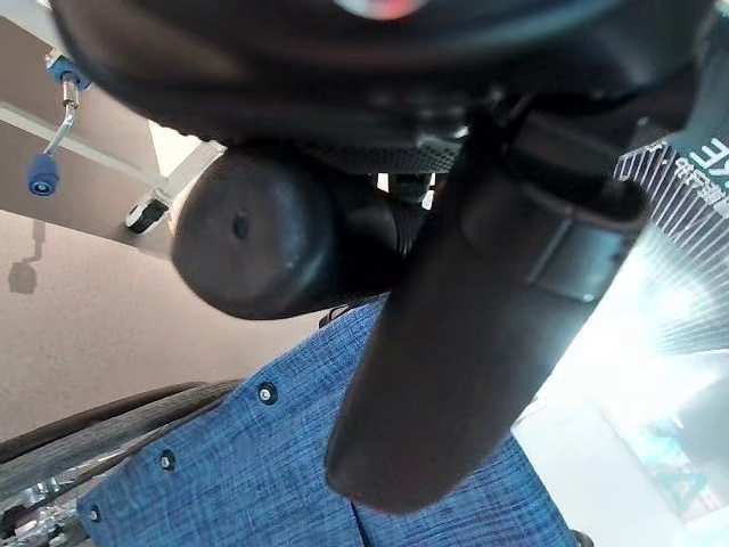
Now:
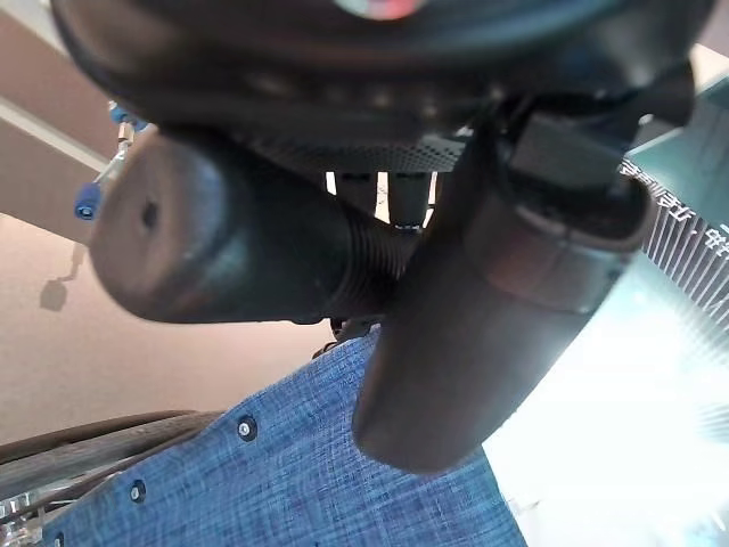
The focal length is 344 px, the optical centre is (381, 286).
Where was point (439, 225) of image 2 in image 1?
on the gripper
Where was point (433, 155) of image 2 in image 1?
on the gripper
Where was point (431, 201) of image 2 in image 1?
hidden
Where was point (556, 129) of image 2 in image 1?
on the gripper
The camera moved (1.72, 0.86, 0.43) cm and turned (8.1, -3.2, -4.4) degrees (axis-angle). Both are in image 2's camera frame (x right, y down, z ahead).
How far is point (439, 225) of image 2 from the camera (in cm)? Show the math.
In image 1: it moves with the camera, so can't triangulate
Estimated depth ≈ 5.4 cm
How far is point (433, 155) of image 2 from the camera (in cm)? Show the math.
In image 1: it moves with the camera, so can't triangulate
Estimated depth ≈ 8.7 cm
